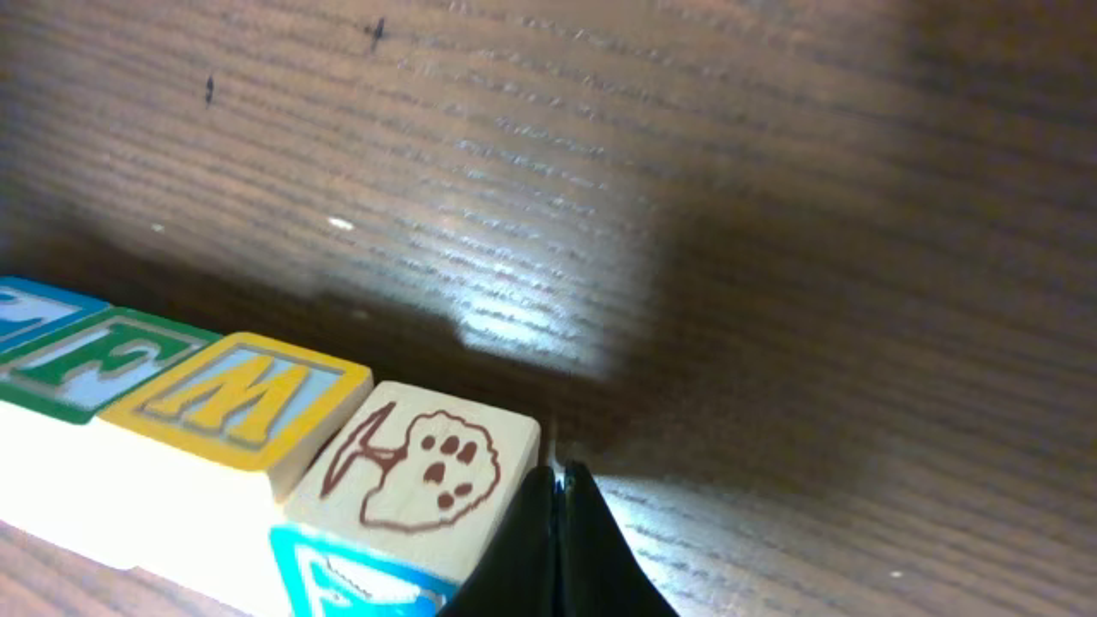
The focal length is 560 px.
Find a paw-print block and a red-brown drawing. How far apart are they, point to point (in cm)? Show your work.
Paw-print block: at (405, 489), depth ≈ 8.3 cm
Red-brown drawing: at (439, 472), depth ≈ 8.6 cm
Offset in the image plane ≈ 0.5 cm
Depth offset = 8.6 - 8.3 = 0.3 cm
Straight-line distance = √(offset in the image plane² + depth offset²) = √(0.5² + 0.3²) = 0.6 cm
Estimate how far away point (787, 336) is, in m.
0.09
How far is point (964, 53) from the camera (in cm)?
7.8
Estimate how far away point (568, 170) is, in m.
0.09
